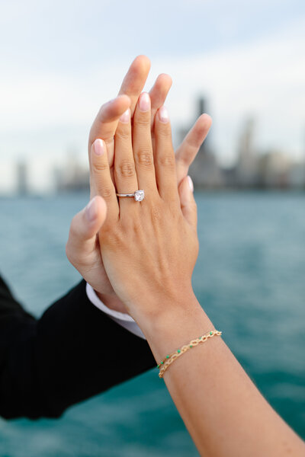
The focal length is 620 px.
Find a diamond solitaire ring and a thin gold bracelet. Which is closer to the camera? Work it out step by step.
Diamond solitaire ring: at (135, 195), depth ≈ 51.4 cm
Thin gold bracelet: at (184, 349), depth ≈ 43.9 cm
Comparison: 43.9 < 51.4
Closer: thin gold bracelet
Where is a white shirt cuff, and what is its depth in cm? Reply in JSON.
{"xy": [114, 314], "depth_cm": 54.3}
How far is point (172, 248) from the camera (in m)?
0.52
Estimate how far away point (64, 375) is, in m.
0.57
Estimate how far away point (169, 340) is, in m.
0.45
